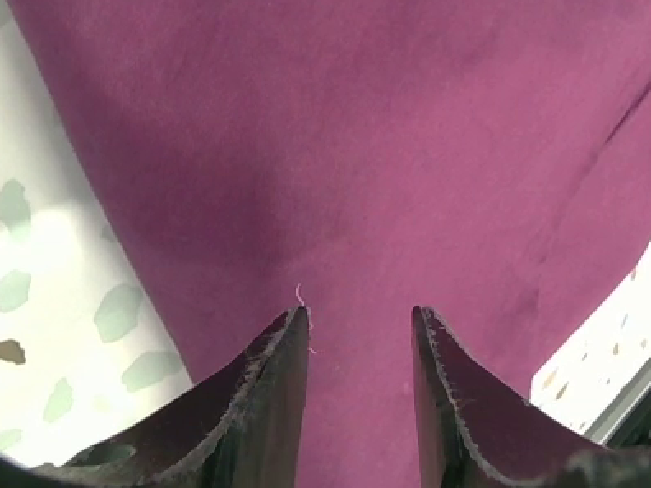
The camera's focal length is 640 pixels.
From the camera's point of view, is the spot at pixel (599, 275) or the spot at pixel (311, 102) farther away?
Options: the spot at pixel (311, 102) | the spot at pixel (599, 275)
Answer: the spot at pixel (599, 275)
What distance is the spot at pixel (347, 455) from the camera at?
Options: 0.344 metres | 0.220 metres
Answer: 0.220 metres
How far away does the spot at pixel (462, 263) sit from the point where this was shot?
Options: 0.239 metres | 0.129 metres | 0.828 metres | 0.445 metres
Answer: 0.239 metres
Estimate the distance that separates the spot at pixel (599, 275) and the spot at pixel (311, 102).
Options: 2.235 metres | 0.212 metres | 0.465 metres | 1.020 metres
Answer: 0.212 metres
